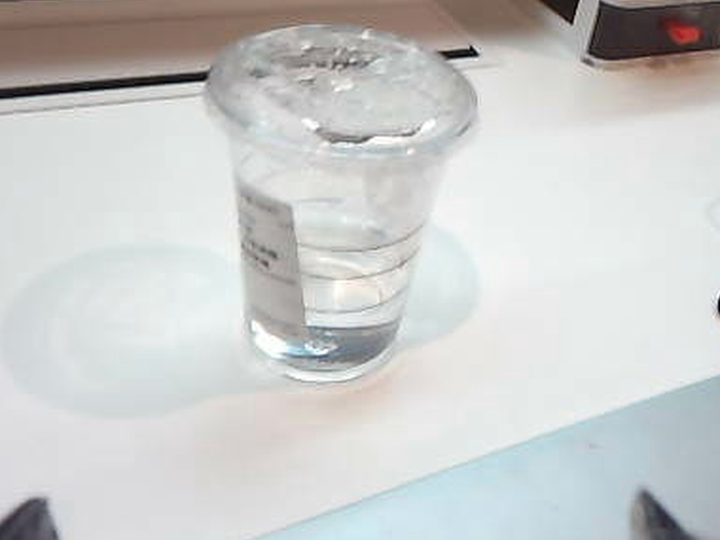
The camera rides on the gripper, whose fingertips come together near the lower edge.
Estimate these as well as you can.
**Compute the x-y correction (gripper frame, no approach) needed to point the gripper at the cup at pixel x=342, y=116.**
left: 2.0 cm, then down: 3.9 cm

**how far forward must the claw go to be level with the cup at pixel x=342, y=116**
19.5 cm

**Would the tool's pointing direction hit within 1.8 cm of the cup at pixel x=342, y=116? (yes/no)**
no

